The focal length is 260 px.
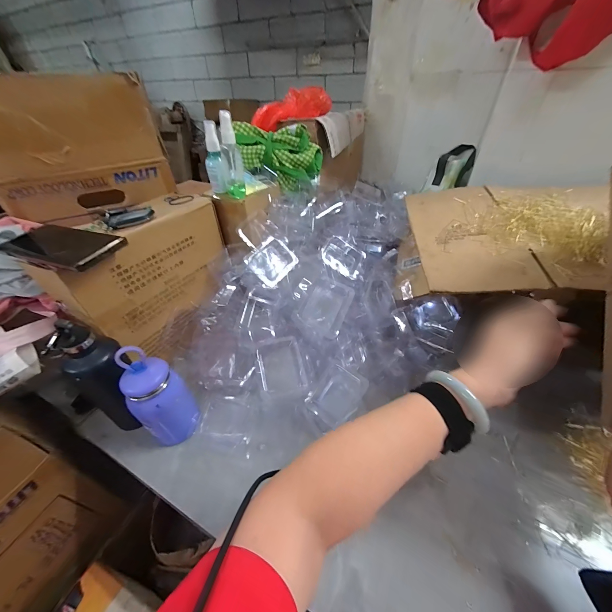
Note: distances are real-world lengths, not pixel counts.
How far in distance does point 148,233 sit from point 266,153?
0.32 m

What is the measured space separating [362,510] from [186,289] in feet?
1.55

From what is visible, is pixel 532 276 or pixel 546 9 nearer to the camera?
pixel 532 276

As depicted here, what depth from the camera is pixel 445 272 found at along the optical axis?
1.506 feet

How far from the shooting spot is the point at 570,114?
572mm

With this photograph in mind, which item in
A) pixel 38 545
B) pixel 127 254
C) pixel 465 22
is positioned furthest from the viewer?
pixel 465 22

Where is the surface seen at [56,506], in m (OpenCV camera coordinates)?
(-0.449, 0.360, 0.469)

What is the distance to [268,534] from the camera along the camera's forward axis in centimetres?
18.0

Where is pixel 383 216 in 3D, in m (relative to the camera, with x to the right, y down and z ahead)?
(0.201, -0.233, 0.679)

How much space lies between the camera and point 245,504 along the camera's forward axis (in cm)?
20.7

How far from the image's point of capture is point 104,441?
446 millimetres

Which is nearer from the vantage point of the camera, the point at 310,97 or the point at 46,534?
the point at 46,534

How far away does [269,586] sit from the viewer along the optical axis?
0.522ft

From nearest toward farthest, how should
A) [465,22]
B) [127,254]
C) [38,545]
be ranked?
1. [127,254]
2. [38,545]
3. [465,22]

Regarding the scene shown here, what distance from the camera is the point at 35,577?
46.9 centimetres

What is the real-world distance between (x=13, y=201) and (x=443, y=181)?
1.03m

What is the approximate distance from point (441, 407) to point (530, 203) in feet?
1.77

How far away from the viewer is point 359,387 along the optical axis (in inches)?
18.35

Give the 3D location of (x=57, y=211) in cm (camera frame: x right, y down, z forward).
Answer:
(-52.8, -20.1, 55.4)

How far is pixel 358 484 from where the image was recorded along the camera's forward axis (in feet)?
0.71

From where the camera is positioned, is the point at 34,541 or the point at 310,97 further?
the point at 310,97

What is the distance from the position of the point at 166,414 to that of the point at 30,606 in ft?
1.58

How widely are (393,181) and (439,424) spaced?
89.3cm
